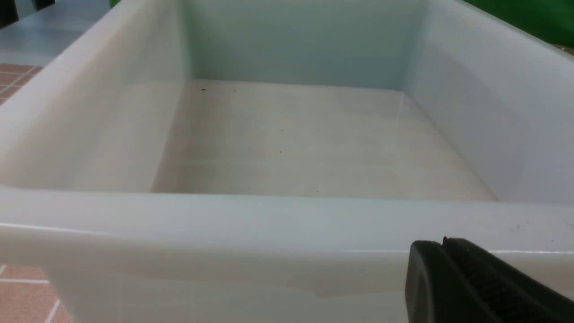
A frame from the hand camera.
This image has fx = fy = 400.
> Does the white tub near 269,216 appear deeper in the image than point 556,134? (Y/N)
N.
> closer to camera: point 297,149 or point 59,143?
point 59,143
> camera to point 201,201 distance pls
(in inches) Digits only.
5.6
